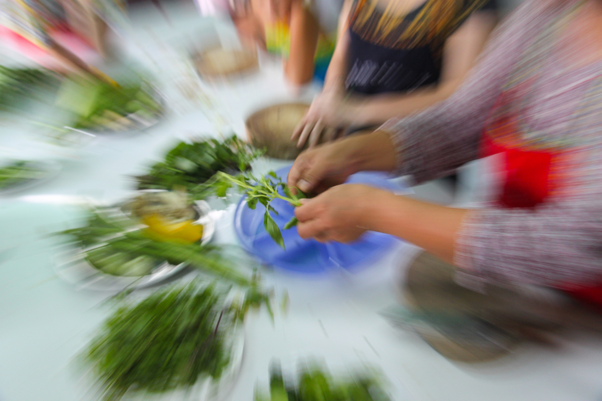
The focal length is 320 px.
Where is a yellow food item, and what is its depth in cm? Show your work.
Location: (174, 229)
Endpoints: (142, 221), (202, 235)
Apparent size = √((202 − 142)² + (235 − 221)²) = 62 px
Actual size ≈ 9.8 cm
Depth = focal length × actual size / apparent size = 320 × 9.8 / 62 = 50.6 cm
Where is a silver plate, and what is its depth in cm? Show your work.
Location: (109, 282)
Endpoints: (62, 278), (212, 235)
Apparent size = √((212 − 62)² + (278 − 235)²) = 156 px
Actual size ≈ 22.6 cm
Depth = focal length × actual size / apparent size = 320 × 22.6 / 156 = 46.4 cm
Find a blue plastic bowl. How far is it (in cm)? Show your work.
Location: (310, 249)
Endpoints: (238, 237), (395, 237)
Apparent size = 395 − 238 = 157 px
Actual size ≈ 25.7 cm
Depth = focal length × actual size / apparent size = 320 × 25.7 / 157 = 52.4 cm
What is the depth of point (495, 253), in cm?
37.7
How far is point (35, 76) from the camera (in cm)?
75.5
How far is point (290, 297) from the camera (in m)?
0.472
